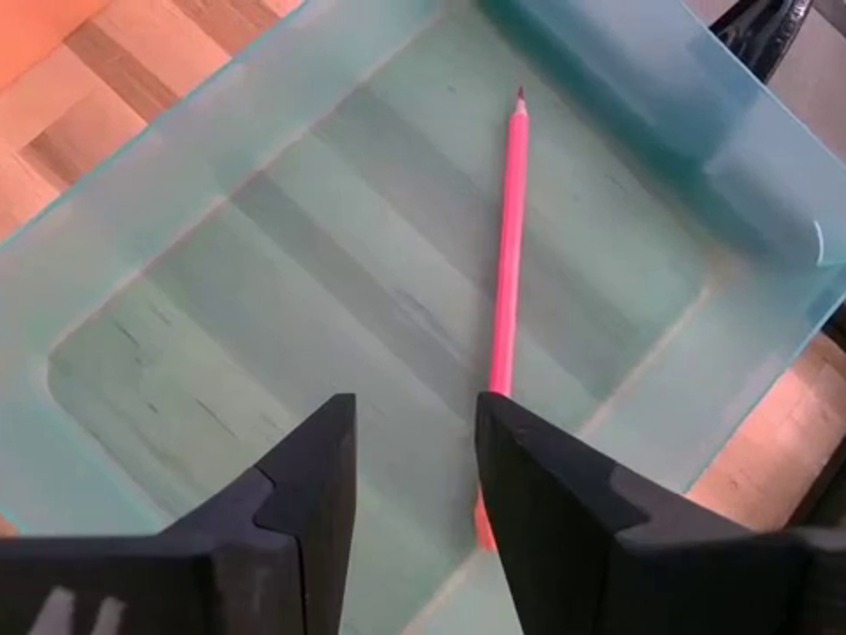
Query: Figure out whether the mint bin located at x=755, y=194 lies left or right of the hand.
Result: right
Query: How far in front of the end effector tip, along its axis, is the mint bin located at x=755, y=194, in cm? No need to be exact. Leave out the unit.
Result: 13
